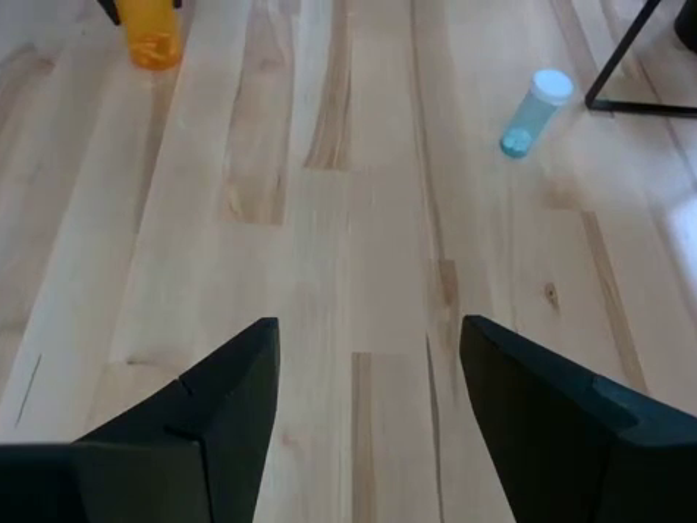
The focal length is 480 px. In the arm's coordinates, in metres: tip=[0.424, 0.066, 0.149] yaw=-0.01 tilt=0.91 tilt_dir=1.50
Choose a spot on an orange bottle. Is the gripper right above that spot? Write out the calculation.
Orange bottle: pixel (151, 41)
Where the gripper would land: (334, 460)
Error right in the image: about -0.138 m
Error up in the image: about 0.280 m
Image right, in the arm's axes = (cos(yaw), sin(yaw)) = (cos(-0.01), sin(-0.01)) = (1.000, -0.010)
Image up, in the arm's axes = (-sin(yaw), cos(yaw)) = (0.010, 1.000)
Move = error right * image right + error up * image up = -0.138 * (1.000, -0.010) + 0.280 * (0.010, 1.000) = (-0.135, 0.281) m
New position = tip + move = (0.424, 0.066) + (-0.135, 0.281) = (0.289, 0.347) m
Length of the move = sqrt((-0.135)^2 + 0.281^2) = 0.312 m
Lined up (within 0.02 m)? 0.312 >= 0.02, so no
